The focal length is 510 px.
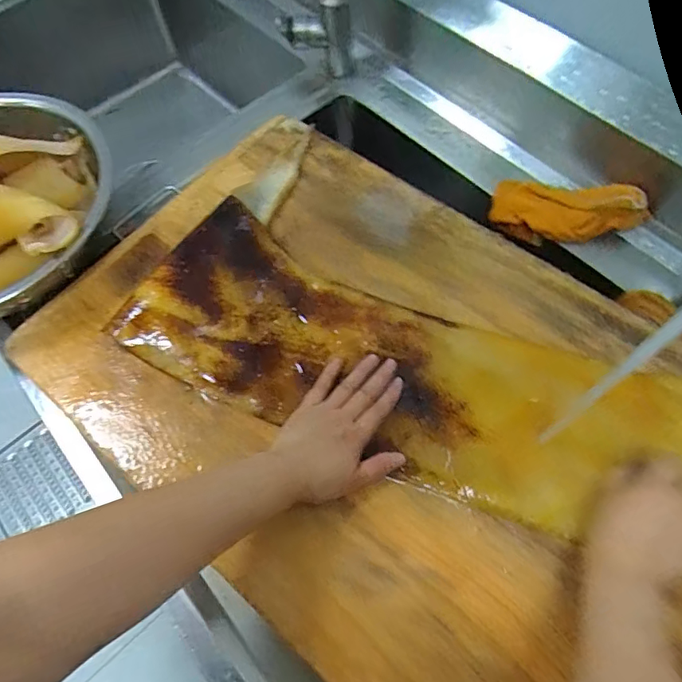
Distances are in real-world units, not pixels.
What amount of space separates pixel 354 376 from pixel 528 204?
0.988 feet

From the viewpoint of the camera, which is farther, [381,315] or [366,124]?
[366,124]

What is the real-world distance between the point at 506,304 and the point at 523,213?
136mm

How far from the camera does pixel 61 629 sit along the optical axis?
0.866 ft

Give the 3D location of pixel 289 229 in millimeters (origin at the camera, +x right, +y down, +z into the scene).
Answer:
(-61, -133, 599)

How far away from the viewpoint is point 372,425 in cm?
46.4

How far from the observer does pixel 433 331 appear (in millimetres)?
518

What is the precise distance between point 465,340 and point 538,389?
0.084 meters

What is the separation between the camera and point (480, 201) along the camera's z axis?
72.5 cm

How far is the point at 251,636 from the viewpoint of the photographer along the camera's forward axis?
1.476 feet

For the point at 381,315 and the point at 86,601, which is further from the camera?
the point at 381,315

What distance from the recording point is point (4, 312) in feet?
1.830

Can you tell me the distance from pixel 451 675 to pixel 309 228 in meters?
0.464

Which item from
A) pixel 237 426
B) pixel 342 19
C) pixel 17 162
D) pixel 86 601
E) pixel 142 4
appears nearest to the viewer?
pixel 86 601

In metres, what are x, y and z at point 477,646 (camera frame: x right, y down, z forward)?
(0.109, 0.244, 0.404)

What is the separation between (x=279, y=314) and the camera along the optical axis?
21.23 inches

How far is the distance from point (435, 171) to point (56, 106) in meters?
0.508

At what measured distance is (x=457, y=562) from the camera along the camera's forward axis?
0.430 m

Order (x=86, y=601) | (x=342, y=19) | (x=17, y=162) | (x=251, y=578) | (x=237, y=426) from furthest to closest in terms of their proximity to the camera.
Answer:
(x=342, y=19)
(x=17, y=162)
(x=237, y=426)
(x=251, y=578)
(x=86, y=601)

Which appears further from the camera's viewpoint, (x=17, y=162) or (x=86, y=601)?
(x=17, y=162)

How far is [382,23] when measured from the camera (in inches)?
27.97

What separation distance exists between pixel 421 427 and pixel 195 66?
1145 mm

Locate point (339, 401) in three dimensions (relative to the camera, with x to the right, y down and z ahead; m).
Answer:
(-0.002, 0.057, 0.475)
